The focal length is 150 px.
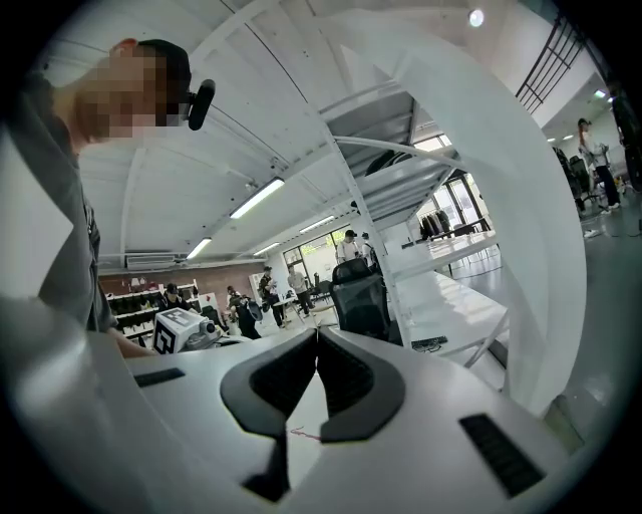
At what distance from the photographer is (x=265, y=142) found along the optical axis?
1.673m

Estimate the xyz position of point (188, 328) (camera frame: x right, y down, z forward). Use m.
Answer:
(-0.216, 0.121, 0.184)

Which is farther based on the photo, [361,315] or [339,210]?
[339,210]

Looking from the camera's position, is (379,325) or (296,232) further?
(296,232)

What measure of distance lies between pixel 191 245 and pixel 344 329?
14.402ft

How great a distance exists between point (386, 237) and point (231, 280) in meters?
5.208

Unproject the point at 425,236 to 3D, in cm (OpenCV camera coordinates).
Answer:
(324.9, -56.4, 412.9)

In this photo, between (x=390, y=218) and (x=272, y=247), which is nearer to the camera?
(x=390, y=218)

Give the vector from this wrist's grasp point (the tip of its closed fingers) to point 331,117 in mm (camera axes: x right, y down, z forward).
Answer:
(63, -781, 536)

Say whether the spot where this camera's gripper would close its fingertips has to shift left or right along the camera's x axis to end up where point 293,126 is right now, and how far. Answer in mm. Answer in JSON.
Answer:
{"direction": "left", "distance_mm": 348}

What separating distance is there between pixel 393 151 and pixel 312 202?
318.8 centimetres

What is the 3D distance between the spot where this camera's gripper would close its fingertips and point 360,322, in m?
1.240

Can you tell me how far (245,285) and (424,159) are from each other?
5.209 metres

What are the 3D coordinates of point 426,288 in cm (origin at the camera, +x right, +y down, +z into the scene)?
(102.4, 33.0, 127.3)

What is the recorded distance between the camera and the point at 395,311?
52.7cm

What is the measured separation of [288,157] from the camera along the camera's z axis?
82.63 inches

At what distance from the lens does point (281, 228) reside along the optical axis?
447.7cm

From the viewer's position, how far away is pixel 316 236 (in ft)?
14.938

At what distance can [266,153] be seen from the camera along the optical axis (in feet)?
6.128

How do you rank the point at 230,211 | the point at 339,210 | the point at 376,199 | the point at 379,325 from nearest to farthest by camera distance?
the point at 376,199, the point at 379,325, the point at 230,211, the point at 339,210

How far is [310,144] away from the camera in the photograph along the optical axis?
6.471ft

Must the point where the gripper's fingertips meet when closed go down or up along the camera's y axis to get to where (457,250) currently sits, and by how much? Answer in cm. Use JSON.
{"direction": "up", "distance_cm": 6.9}

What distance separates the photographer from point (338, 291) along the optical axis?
1.325 m

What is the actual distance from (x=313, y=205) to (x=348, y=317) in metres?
3.317

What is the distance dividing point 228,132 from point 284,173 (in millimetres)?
1152

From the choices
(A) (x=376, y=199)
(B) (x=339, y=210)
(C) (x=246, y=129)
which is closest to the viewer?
(A) (x=376, y=199)

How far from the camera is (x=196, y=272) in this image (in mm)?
3847
